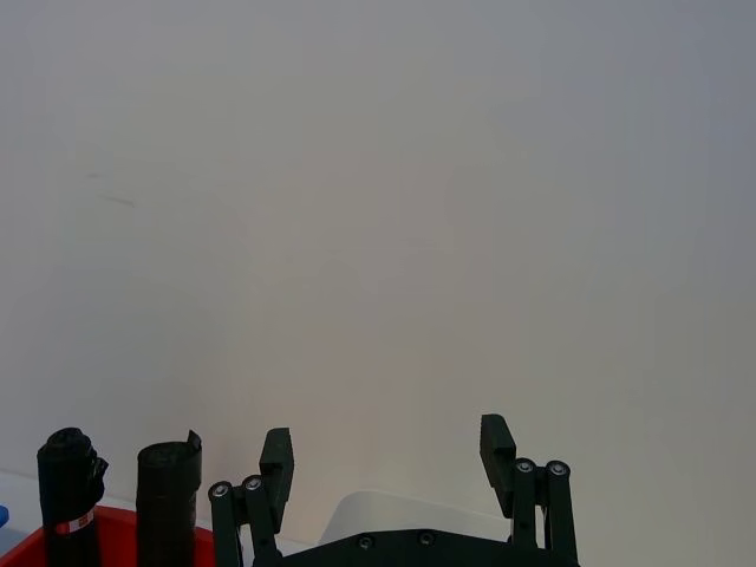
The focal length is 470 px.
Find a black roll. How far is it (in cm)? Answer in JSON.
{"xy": [169, 481], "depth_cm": 36.3}
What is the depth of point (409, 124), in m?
0.406
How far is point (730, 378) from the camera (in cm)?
38.8
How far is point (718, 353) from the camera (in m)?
0.387
